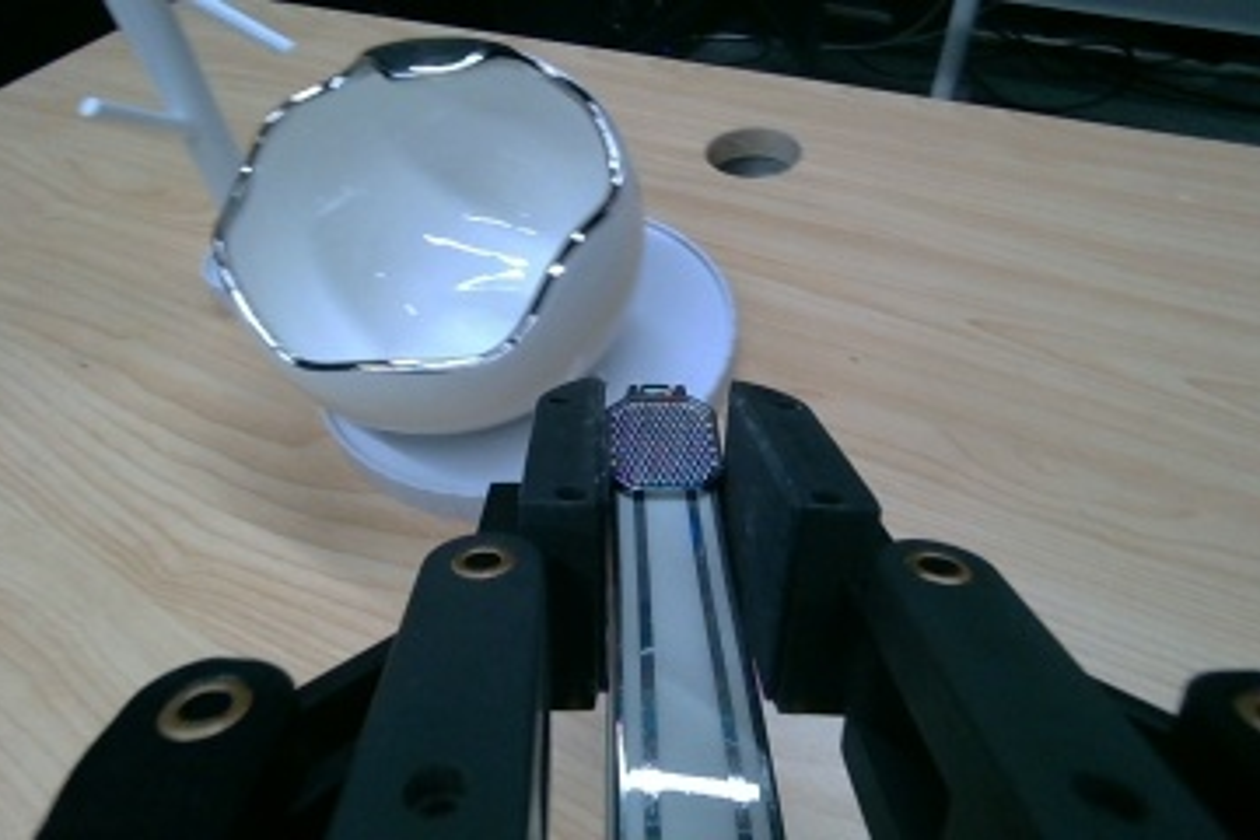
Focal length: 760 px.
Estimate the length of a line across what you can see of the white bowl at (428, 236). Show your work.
Actual size ≈ 12.3 cm
Edge pixels: (273, 355), (603, 113)
Size in pixels = √((603 - 273)² + (355 - 113)²) = 409 px
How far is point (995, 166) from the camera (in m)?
0.366
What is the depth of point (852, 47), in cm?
165.8
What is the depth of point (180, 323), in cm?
35.4
